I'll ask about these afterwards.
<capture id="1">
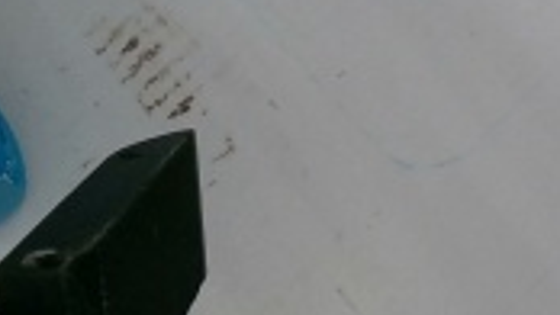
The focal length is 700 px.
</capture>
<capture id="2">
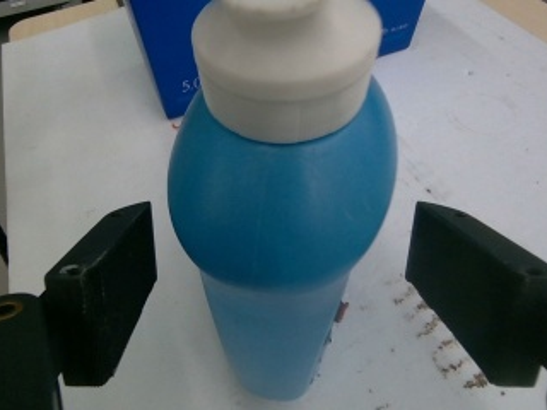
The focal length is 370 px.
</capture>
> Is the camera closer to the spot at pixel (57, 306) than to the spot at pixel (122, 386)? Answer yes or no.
Yes
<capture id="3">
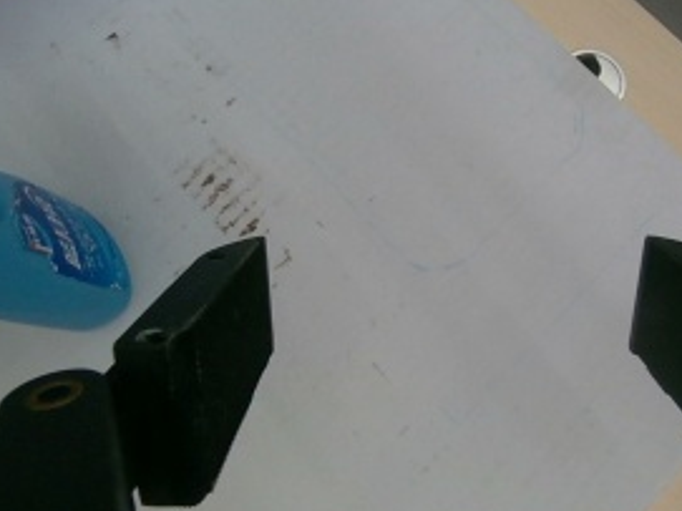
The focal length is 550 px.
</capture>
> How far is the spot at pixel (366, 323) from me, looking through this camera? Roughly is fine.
37 cm
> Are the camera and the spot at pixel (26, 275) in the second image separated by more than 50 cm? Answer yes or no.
No
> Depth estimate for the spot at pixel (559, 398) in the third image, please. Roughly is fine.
35 cm
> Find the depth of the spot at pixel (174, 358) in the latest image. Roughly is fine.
7 cm
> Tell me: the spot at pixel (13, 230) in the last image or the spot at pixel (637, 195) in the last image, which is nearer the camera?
The spot at pixel (13, 230) in the last image
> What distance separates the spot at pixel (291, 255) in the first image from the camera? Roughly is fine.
35 cm
